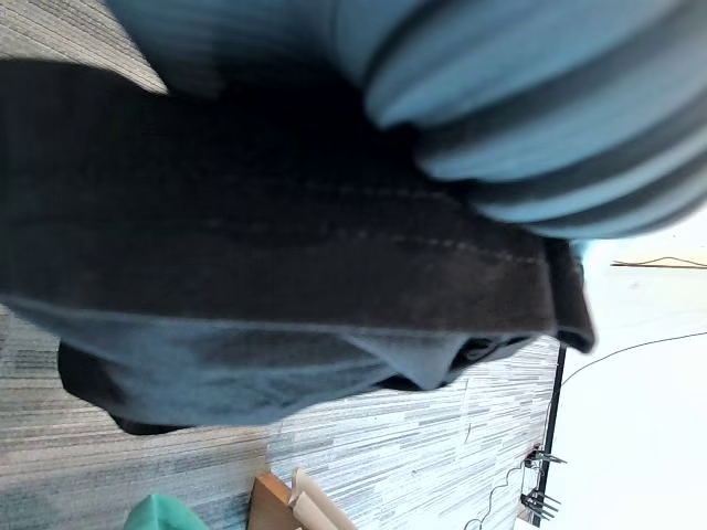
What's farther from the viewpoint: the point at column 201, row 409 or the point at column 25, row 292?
the point at column 201, row 409
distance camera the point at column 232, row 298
~6.4 cm
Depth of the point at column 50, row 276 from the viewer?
~6.1 cm
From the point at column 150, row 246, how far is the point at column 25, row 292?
~2.3 cm
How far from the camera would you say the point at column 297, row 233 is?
~6.7 cm
